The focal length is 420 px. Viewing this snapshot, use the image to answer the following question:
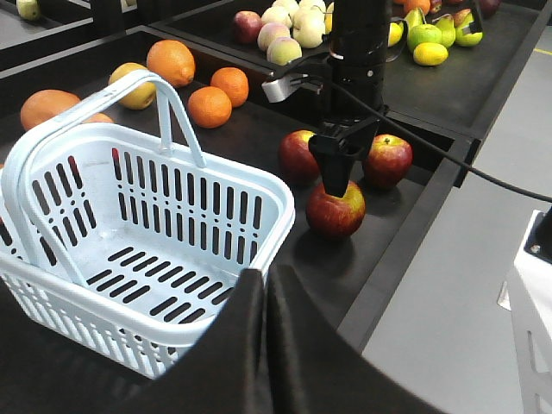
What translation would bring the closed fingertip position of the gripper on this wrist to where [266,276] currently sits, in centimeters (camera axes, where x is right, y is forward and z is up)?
(0.1, 24.1, -4.6)

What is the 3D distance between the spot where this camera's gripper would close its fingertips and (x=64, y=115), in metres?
0.245

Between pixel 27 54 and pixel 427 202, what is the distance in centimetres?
79.3

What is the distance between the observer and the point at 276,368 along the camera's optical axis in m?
0.088

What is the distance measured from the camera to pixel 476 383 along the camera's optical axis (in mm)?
1056

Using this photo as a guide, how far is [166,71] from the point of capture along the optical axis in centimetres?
82.9

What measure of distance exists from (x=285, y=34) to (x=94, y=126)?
65.3cm

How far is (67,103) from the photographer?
25.99 inches

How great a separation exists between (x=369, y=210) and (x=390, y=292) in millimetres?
190

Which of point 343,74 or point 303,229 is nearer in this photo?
point 343,74

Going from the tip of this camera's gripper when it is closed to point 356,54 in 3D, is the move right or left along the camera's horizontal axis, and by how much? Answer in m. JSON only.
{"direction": "right", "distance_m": 0.085}

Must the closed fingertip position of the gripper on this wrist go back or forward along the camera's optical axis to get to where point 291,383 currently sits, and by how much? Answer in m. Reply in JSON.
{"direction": "back", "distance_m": 0.054}

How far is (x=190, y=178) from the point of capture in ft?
1.552

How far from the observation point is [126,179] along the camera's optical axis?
505mm

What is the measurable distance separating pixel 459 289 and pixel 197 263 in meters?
0.911

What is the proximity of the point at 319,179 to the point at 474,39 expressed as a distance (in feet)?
2.370

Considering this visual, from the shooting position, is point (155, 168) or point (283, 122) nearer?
point (155, 168)

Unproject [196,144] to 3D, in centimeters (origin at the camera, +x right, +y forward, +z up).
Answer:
(-7.0, 43.4, 4.3)

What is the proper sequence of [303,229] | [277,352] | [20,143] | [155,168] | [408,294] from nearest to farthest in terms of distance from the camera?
[277,352] → [20,143] → [155,168] → [303,229] → [408,294]

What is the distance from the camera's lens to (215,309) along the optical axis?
1.571ft

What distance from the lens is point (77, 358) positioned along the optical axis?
42.8 cm

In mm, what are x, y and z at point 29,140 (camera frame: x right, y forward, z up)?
(-154, 282, 30)

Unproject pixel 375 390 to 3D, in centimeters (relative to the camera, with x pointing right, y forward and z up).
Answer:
(1.6, 6.3, -3.0)

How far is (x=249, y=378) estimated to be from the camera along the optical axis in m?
0.067

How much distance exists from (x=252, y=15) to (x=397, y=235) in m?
0.750

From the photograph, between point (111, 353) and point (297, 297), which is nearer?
point (297, 297)

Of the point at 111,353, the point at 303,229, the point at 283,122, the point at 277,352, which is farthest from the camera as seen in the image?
the point at 283,122
